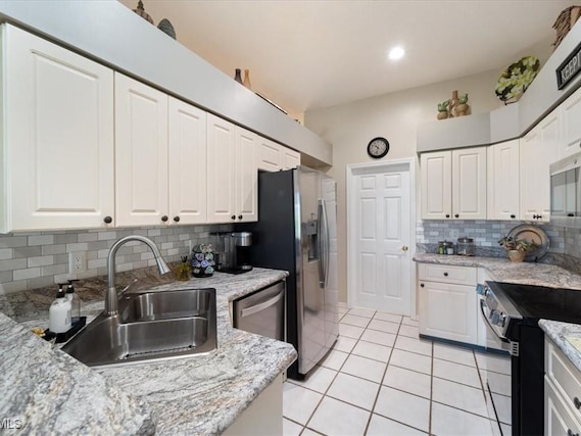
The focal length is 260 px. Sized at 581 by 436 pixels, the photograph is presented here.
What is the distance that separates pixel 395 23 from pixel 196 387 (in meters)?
2.81

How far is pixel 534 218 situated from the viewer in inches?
93.6

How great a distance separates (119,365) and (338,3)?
8.40 feet

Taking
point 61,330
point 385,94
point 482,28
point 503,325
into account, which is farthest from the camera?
point 385,94

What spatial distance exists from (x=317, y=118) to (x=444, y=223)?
7.47 feet

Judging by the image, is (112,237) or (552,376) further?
(112,237)

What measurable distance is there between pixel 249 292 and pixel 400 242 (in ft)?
8.36

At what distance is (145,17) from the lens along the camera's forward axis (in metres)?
1.52

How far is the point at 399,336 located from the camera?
118 inches

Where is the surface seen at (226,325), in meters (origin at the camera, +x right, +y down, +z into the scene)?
(-0.29, 0.48, 1.16)

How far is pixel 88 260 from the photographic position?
1.50 m

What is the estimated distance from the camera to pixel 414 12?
2.11m

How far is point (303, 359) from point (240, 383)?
64.0 inches

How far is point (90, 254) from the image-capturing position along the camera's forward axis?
1512mm

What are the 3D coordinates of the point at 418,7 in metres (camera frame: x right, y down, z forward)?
(0.97, -1.61, 2.07)

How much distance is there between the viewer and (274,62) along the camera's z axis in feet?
8.85

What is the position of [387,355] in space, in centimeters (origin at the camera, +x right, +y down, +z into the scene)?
(92, 132, 257)

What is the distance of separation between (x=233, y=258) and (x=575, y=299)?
7.57ft

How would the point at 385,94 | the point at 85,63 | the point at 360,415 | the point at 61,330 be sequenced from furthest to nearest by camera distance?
the point at 385,94 > the point at 360,415 > the point at 85,63 > the point at 61,330

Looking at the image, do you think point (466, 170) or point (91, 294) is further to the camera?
point (466, 170)

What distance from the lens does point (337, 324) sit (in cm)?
285

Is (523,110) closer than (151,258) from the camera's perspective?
No

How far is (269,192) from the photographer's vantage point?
235cm
